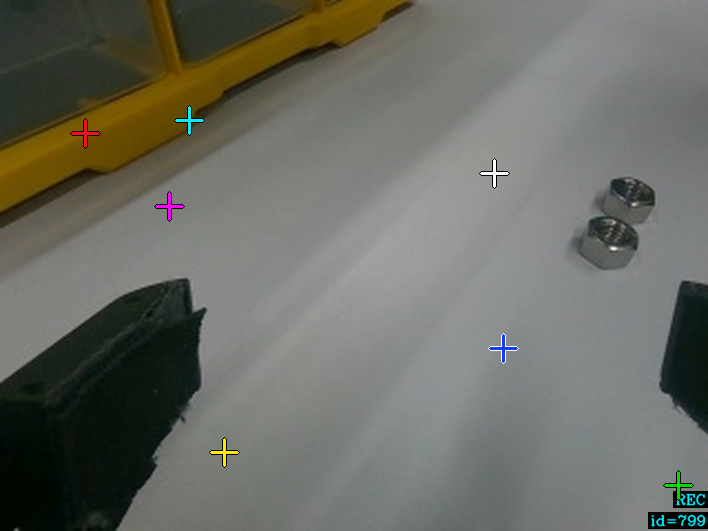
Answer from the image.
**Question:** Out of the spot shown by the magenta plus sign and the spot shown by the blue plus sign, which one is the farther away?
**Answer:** The spot shown by the magenta plus sign

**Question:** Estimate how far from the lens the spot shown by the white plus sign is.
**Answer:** 24.9 centimeters

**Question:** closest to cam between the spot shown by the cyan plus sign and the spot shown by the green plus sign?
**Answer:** The spot shown by the green plus sign

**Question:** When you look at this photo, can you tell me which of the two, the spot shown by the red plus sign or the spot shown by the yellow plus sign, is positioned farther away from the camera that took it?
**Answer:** The spot shown by the red plus sign

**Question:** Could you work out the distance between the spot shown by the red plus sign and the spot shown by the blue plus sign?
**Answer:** 20.6 centimeters

